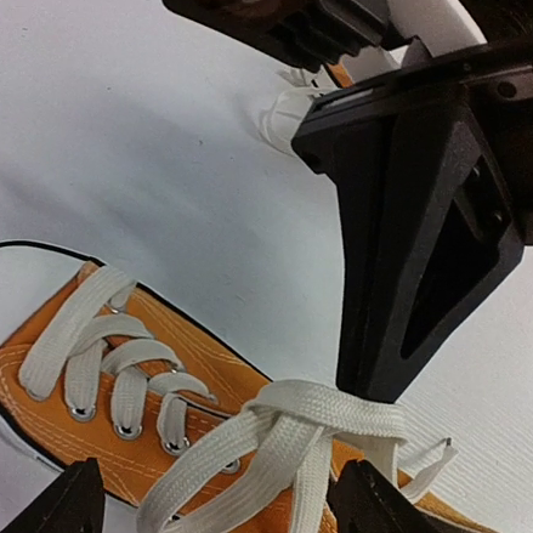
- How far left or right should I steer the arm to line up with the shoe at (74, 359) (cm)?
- For the shoe at (74, 359): 5.1 cm left.
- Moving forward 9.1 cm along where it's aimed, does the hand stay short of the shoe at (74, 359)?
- nope
